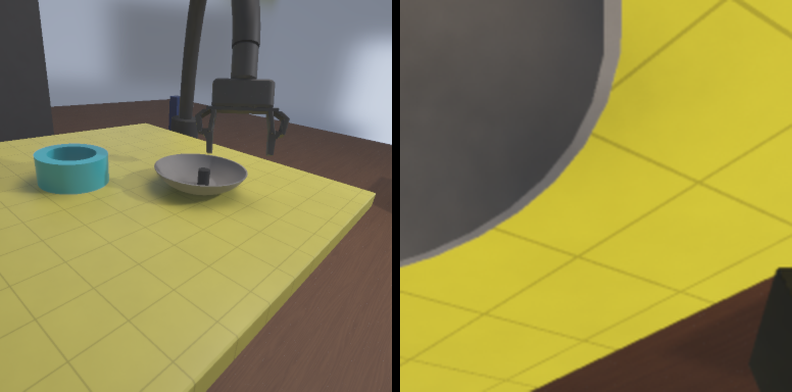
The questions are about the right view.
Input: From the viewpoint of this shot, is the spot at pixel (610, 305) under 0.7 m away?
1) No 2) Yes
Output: 2) Yes
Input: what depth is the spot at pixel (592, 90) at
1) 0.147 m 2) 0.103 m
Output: 1) 0.147 m
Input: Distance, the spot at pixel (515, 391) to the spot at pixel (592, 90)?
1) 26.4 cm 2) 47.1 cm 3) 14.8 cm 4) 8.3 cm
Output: 1) 26.4 cm
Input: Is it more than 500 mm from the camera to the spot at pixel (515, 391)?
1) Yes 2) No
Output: 2) No
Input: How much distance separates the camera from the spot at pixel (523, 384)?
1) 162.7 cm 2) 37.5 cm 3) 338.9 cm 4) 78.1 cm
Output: 2) 37.5 cm
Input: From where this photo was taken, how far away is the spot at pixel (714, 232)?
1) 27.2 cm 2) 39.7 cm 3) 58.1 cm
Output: 1) 27.2 cm
